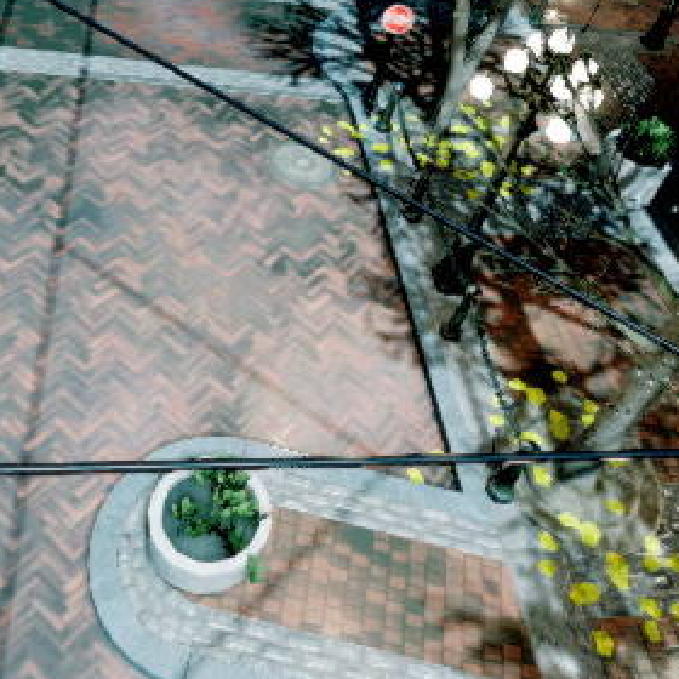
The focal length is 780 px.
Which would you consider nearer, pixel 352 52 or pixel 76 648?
pixel 76 648

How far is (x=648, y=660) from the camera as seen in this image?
7647mm

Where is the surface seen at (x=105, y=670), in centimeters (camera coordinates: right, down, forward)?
(-185, 250, 665)

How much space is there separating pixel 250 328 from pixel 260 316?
22 centimetres

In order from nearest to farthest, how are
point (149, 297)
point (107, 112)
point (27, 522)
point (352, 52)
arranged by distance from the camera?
point (27, 522) < point (149, 297) < point (107, 112) < point (352, 52)

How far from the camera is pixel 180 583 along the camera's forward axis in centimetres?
677

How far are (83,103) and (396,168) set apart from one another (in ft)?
15.3

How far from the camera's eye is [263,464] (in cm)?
220

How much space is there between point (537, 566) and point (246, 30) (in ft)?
32.0

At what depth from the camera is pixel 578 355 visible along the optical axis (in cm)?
976

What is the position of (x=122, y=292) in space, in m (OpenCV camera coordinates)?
(-2.50, -0.61, 8.90)

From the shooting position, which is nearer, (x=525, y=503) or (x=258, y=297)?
(x=525, y=503)

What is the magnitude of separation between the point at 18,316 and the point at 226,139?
13.6 ft

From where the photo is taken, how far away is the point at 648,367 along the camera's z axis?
7.09m

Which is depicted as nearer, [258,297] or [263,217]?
[258,297]

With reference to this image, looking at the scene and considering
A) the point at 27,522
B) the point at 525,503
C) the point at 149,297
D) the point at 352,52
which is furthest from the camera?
the point at 352,52

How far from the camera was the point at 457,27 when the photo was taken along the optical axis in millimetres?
10419

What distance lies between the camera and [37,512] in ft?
23.7

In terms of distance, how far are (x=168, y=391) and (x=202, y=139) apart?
14.1 ft

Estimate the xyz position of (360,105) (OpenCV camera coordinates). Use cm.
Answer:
(32, -383, 1204)

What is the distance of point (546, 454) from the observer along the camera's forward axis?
2437 millimetres

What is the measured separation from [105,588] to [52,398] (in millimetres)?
2016

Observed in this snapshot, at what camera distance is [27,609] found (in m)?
6.77
